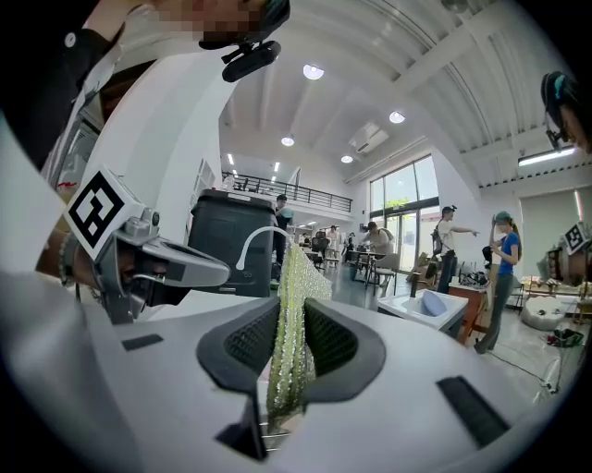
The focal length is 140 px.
[INFO] far object the spot at (231, 228) vs the spot at (362, 186): the spot at (362, 186)
[INFO] the spot at (364, 246) distance from lens: 3.0 m
[INFO] camera depth of the spot at (391, 260): 2.2 m
[INFO] the spot at (246, 245) z distance from camera: 0.5 m
[INFO] the spot at (385, 202) observed depth: 5.3 m
